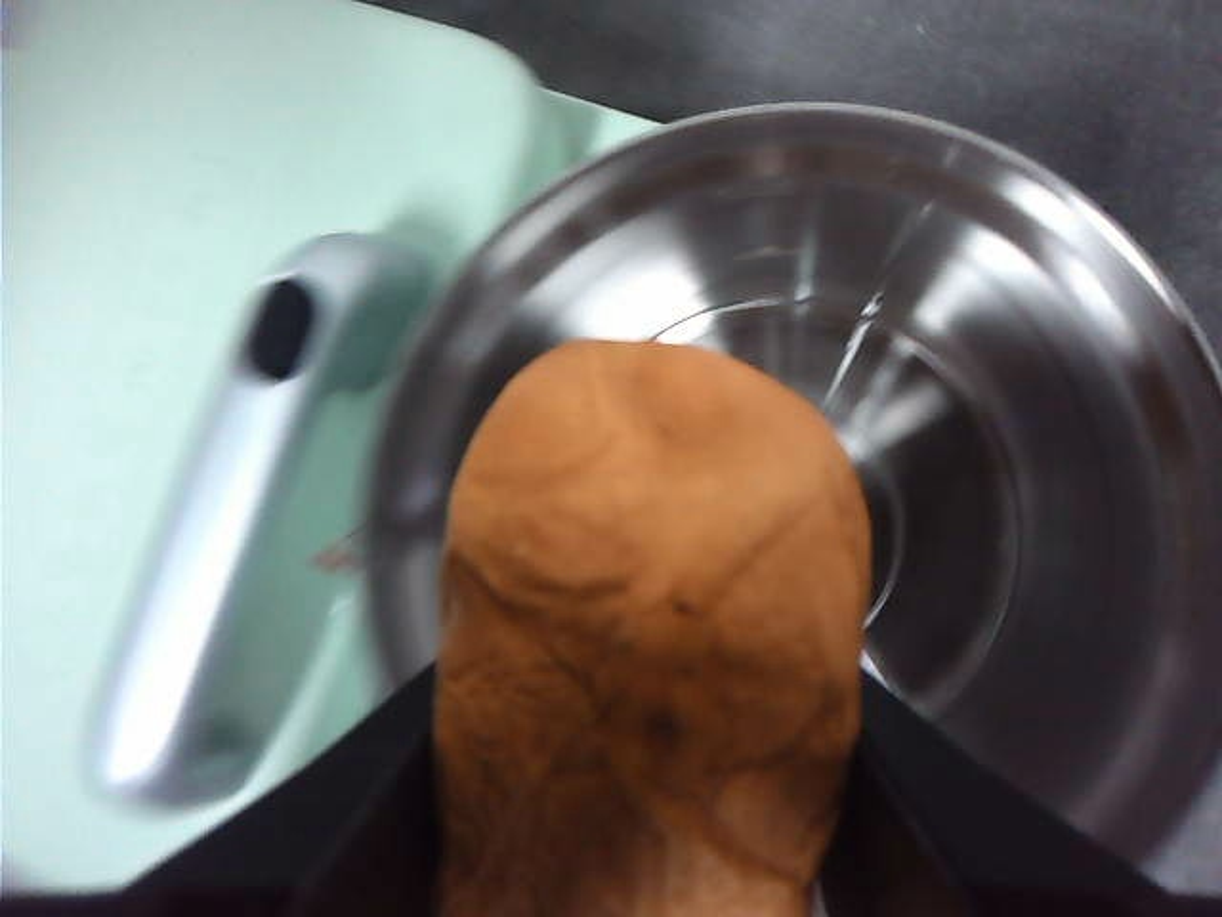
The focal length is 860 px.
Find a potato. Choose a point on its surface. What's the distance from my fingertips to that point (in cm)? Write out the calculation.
Where the fingertips would meet: at (633, 662), depth ≈ 12.3 cm
Potato: at (650, 631), depth ≈ 7.8 cm
Forward = object depth - fingertip depth = 7.8 - 12.3 = -4.5 cm
Right of the fingertips ≈ 0.1 cm
Down from the fingertips ≈ -1.4 cm
Straight-line distance = sqrt(forward^2 + right^2 + down^2) = sqrt((-4.5)^2 + 0.1^2 + (-1.4)^2) = 4.7 cm
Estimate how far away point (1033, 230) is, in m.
0.162
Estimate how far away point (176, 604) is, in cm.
18.5
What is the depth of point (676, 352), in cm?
9.1
